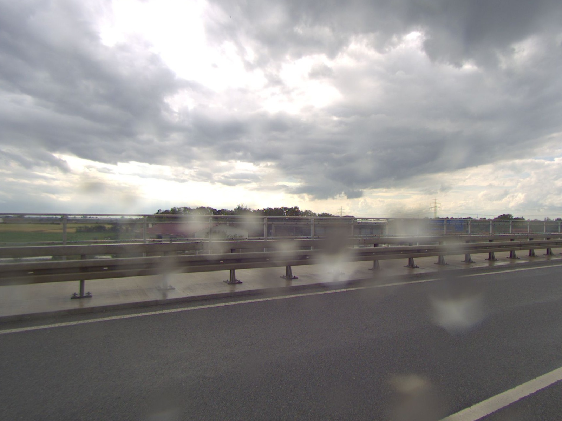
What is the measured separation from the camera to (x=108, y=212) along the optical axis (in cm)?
882

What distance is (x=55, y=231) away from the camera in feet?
27.1

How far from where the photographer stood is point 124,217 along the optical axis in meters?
9.08

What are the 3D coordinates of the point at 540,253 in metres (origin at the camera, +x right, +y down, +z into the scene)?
(9.53, 1.53, 12.58)

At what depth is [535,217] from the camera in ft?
63.9

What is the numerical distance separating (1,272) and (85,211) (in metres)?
3.69

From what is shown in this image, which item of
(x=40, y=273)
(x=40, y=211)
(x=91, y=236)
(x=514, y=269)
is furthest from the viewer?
(x=514, y=269)

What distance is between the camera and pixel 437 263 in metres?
9.81

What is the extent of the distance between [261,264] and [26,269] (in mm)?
3916

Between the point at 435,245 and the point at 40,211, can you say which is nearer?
the point at 40,211

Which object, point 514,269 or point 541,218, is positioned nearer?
point 514,269

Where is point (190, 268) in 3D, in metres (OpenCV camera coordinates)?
(-1.65, 1.02, 6.32)

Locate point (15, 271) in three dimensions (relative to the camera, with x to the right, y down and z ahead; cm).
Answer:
(-388, 86, 510)

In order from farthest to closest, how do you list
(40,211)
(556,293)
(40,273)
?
1. (40,211)
2. (556,293)
3. (40,273)

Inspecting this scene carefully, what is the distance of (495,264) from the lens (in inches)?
403

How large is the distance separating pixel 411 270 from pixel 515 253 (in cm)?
646

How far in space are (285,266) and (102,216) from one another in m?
4.80

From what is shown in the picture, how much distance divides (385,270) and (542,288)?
3.16 meters

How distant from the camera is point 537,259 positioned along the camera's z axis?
37.6 ft

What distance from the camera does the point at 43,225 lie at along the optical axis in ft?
26.7

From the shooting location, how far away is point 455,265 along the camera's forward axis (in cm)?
976

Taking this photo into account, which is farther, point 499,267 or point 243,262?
point 499,267

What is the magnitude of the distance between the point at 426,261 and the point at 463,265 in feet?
3.13
